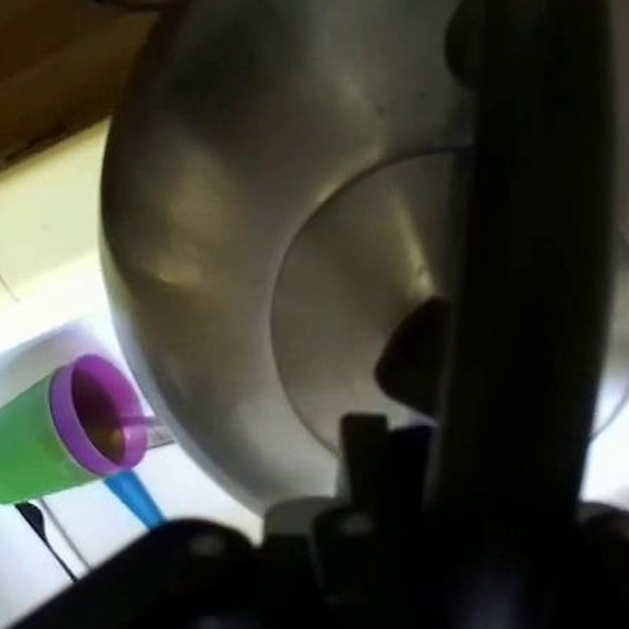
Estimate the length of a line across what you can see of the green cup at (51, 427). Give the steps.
Actual size ≈ 6.7 cm
Opposite edges: (36, 383), (71, 487)
Apparent size = √((71 - 36)² + (487 - 383)²) = 110 px
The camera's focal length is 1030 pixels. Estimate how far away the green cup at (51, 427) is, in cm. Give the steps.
Depth = focal length · actual size / apparent size = 1030 · 6.7 / 110 = 62.7 cm
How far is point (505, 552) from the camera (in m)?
0.118
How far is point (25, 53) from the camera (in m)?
1.327
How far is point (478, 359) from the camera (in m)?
0.119
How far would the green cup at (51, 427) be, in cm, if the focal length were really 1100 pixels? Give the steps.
Depth = focal length · actual size / apparent size = 1100 · 6.7 / 110 = 67.0 cm
